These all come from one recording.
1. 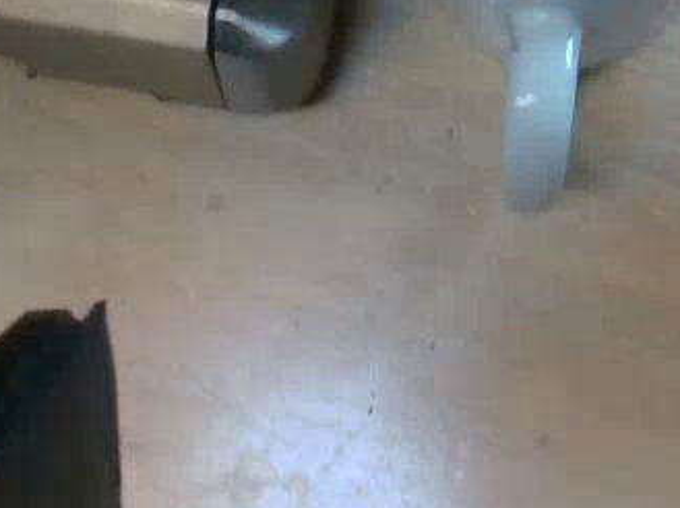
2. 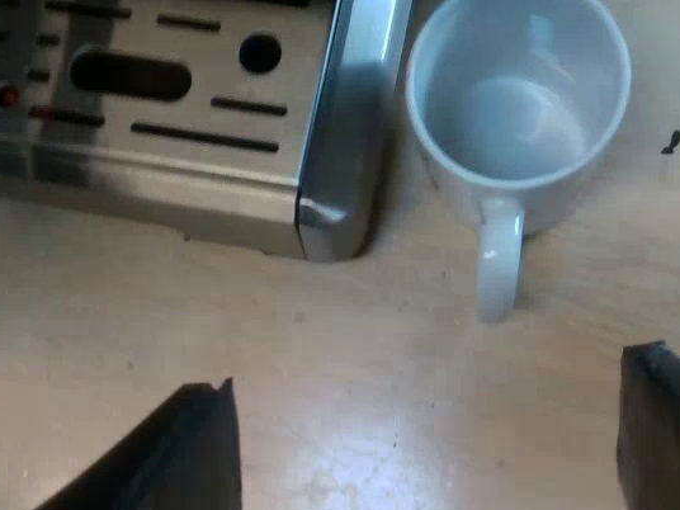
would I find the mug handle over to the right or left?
Right.
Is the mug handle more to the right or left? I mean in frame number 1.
Right.
